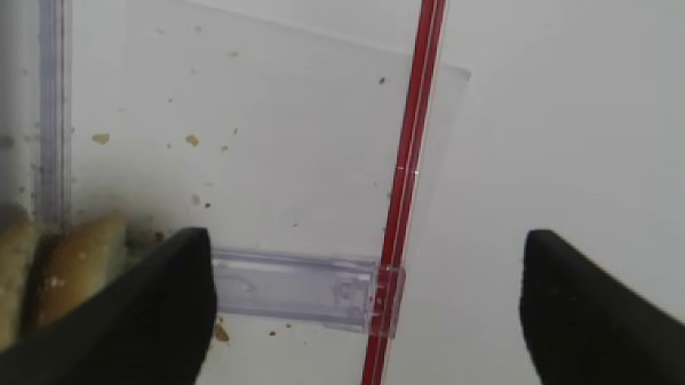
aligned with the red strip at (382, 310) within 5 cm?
no

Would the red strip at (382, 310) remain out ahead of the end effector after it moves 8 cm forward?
yes

